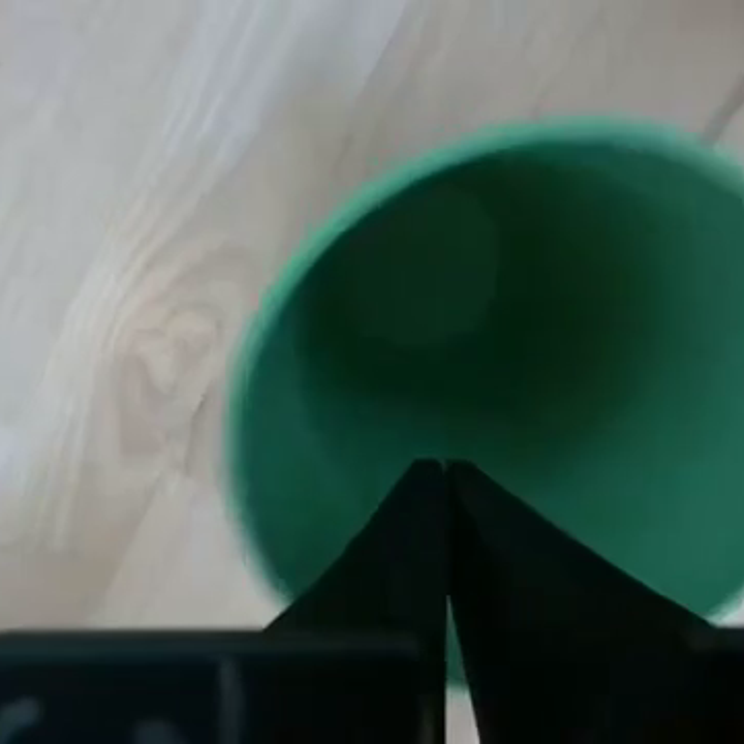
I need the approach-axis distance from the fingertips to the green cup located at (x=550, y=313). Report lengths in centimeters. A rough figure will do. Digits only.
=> 8
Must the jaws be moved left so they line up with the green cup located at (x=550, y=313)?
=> No.
